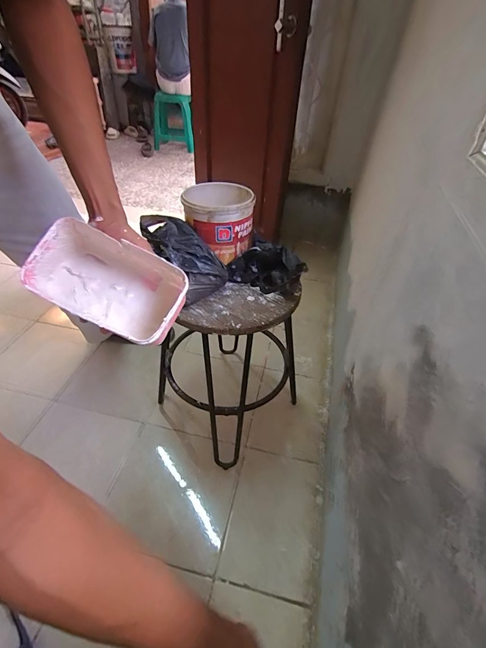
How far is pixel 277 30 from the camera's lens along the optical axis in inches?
40.53

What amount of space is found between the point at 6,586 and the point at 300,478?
29.79 inches

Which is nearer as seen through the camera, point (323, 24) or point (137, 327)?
point (137, 327)

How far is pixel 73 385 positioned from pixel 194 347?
417 mm

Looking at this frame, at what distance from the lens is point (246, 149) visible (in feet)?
4.580

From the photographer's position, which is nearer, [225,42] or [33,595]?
[33,595]

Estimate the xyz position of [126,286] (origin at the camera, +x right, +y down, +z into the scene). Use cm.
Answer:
(-16.9, -5.4, 46.8)

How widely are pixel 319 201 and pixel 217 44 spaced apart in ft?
2.620

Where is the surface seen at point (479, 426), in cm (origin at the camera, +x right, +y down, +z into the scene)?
(20.0, 8.7, 27.4)

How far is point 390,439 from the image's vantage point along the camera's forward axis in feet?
1.502

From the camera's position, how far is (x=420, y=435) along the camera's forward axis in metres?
0.375

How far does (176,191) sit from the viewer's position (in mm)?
2555

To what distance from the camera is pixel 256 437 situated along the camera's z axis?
93.7 cm

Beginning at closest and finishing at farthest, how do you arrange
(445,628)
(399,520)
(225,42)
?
(445,628)
(399,520)
(225,42)

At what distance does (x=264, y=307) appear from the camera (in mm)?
664

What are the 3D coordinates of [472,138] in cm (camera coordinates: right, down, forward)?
(28.4, -23.0, 40.0)

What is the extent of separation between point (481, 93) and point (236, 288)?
48.7 centimetres

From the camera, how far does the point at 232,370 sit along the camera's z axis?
112.2 centimetres

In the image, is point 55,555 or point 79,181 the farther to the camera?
point 79,181

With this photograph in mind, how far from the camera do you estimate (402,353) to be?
0.476 m

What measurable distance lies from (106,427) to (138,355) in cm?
28.0

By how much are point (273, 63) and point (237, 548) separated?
150.4cm

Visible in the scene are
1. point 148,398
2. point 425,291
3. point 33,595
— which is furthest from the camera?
point 148,398
